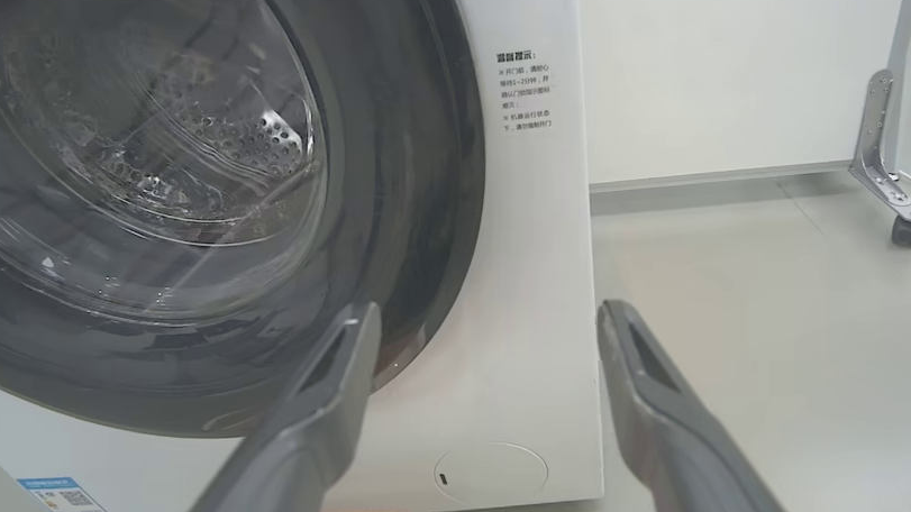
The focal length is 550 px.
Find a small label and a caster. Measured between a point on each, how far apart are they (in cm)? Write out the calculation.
Small label: at (524, 72), depth ≈ 31.7 cm
Caster: at (908, 231), depth ≈ 86.0 cm
Gap in the image plane ≈ 61.9 cm
Depth gap = 86.0 - 31.7 = 54.3 cm
Straight-line distance = √(gap in the image plane² + depth gap²) = √(61.9² + 54.3²) = 82.3 cm
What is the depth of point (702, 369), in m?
0.723
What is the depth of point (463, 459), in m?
0.518
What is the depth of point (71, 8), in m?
0.333
